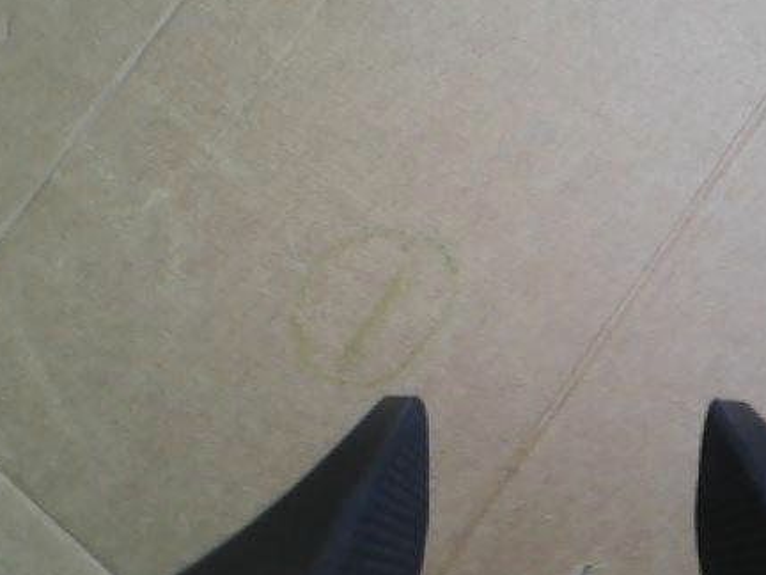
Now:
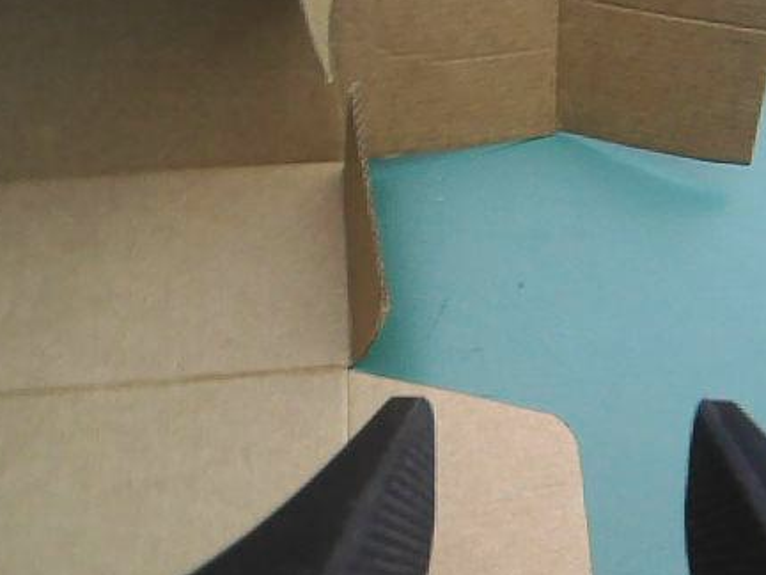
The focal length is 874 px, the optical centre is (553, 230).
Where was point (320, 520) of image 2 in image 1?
on the gripper
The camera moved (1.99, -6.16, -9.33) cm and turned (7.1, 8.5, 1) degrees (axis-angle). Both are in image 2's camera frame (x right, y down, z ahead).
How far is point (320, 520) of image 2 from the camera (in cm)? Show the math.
Same point in image 1: it moves with the camera, so can't triangulate
Estimated depth ~ 8.6 cm
